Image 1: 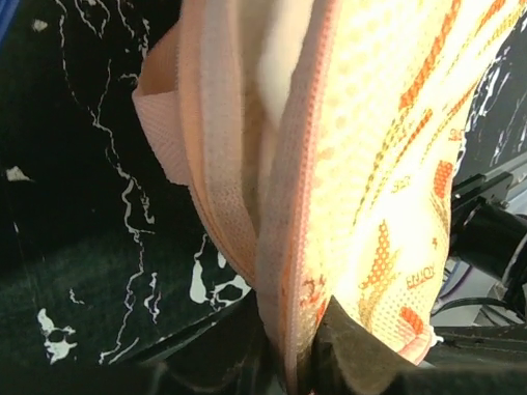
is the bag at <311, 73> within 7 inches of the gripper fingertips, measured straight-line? yes
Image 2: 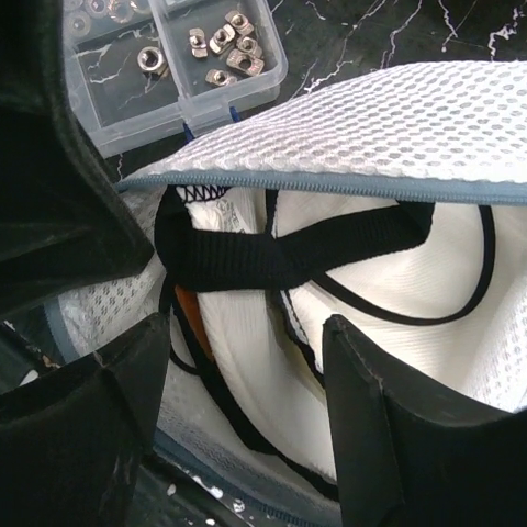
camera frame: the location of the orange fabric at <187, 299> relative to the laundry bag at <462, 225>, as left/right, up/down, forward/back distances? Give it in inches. 4 inches left, 1 inch down, 3 inches back
